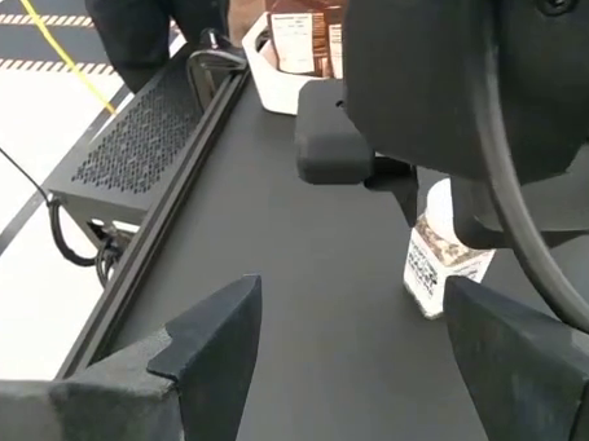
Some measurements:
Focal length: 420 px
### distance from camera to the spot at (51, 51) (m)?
Roughly 2.516 meters

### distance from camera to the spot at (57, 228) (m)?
Roughly 1.211 meters

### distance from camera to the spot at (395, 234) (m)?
Roughly 0.373 meters

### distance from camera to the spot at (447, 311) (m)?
Roughly 0.106 meters

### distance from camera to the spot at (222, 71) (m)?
Roughly 0.545 meters

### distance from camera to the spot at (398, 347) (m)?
Roughly 0.307 meters

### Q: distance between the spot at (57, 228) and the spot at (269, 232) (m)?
Roughly 1.044 meters

